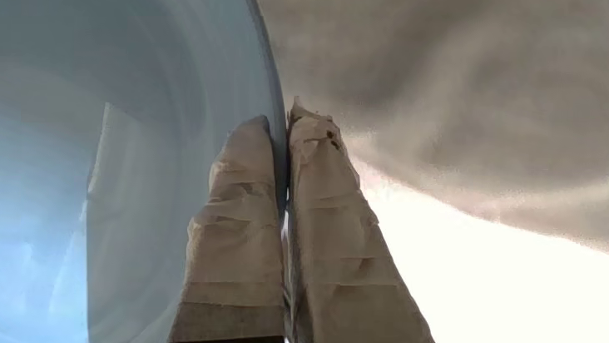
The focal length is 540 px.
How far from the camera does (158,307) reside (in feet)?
0.56

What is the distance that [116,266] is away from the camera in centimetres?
17.8

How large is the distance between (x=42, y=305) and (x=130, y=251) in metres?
0.04

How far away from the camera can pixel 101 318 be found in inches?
7.08

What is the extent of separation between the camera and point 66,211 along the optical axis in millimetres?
184

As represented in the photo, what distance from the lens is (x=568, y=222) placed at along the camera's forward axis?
0.18 metres

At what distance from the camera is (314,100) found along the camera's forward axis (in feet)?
0.62

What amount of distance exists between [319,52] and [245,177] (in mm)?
85

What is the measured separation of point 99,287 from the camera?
181 millimetres

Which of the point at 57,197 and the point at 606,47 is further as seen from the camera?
the point at 57,197

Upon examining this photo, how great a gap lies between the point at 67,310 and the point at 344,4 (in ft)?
0.47

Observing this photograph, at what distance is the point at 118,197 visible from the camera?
0.584 ft

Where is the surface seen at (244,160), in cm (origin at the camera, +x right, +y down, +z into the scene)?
(-1.3, -0.2, 11.3)

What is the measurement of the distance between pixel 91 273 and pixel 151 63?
0.08 m

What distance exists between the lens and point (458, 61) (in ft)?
0.56

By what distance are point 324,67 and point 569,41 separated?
2.80 inches

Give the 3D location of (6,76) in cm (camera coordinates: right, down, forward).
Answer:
(-10.8, -3.5, 18.2)

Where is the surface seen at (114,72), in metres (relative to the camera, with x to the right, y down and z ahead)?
(-0.064, -0.033, 0.172)
